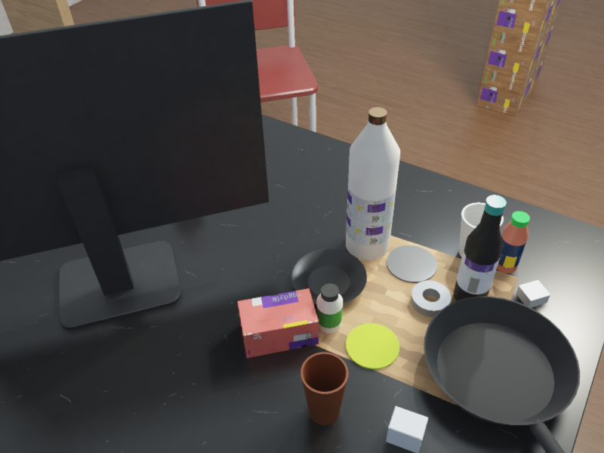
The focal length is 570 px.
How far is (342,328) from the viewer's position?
100.7 cm

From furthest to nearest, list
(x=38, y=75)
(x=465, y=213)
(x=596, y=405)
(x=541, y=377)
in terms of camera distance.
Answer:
(x=596, y=405)
(x=465, y=213)
(x=541, y=377)
(x=38, y=75)

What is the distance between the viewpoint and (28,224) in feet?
3.085

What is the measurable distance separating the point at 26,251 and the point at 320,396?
56.3 cm

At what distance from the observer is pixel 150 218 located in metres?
1.008

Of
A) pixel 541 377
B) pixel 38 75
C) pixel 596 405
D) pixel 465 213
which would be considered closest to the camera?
pixel 38 75

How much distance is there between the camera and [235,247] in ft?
3.806

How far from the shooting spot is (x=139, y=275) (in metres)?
1.096

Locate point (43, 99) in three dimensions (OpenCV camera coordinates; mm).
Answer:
(-368, -181, 810)

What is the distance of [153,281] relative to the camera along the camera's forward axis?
3.556 feet

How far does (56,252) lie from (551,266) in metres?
0.986

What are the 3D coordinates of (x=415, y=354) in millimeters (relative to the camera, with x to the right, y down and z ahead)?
(192, 217, 965)

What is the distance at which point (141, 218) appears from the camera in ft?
3.288

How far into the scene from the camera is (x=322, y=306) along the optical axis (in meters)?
0.960

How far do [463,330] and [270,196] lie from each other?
513mm

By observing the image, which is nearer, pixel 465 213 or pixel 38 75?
pixel 38 75

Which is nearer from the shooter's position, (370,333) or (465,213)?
(370,333)

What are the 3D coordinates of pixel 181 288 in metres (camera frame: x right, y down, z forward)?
(-0.229, 0.118, 1.083)

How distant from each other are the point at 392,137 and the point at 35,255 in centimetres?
74.8

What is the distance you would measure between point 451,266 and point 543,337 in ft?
0.719

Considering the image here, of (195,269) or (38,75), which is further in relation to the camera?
(195,269)

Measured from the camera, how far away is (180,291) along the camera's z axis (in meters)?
1.067

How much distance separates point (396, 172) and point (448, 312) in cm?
25.8
